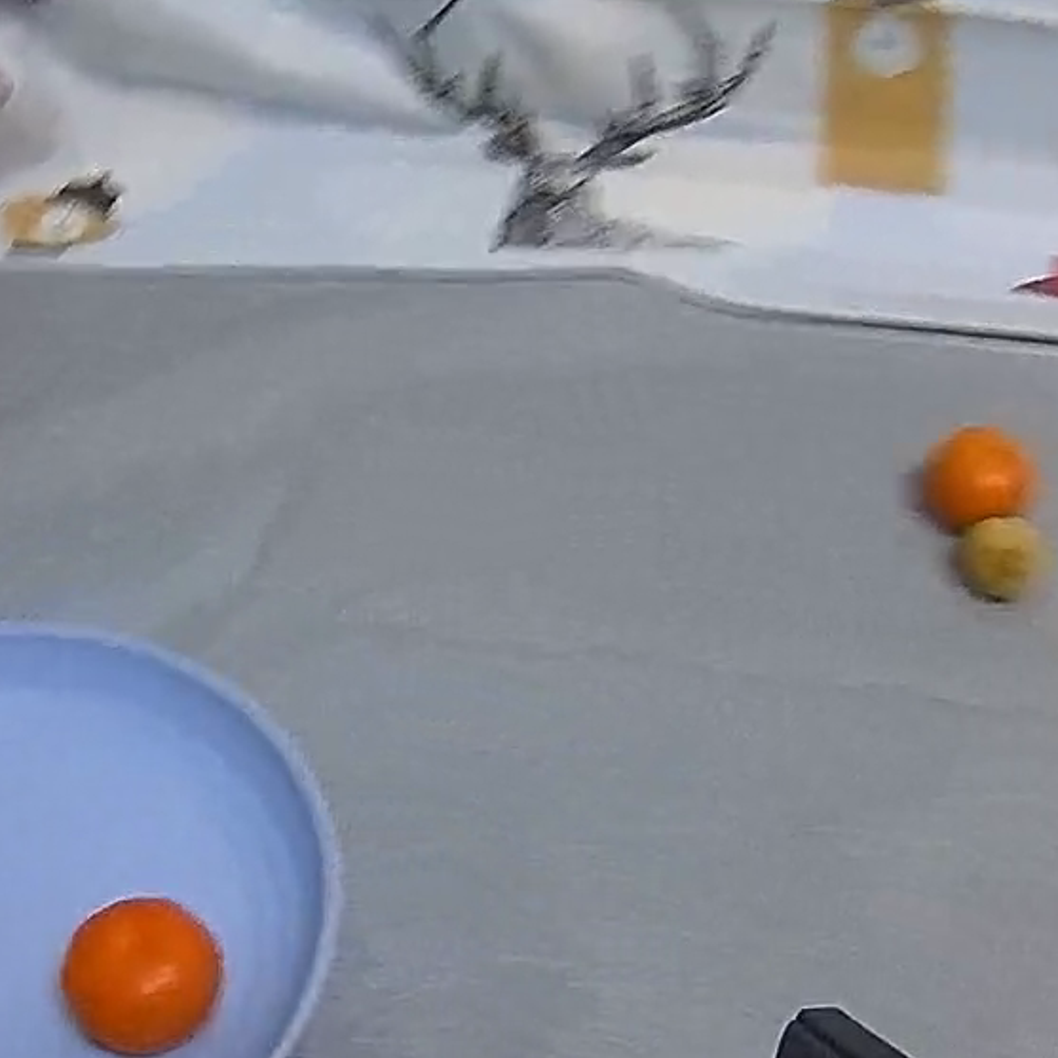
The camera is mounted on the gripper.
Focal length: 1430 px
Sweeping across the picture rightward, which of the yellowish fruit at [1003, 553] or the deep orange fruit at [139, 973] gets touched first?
the deep orange fruit
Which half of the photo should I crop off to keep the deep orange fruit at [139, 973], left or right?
right
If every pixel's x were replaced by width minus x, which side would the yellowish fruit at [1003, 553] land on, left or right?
left
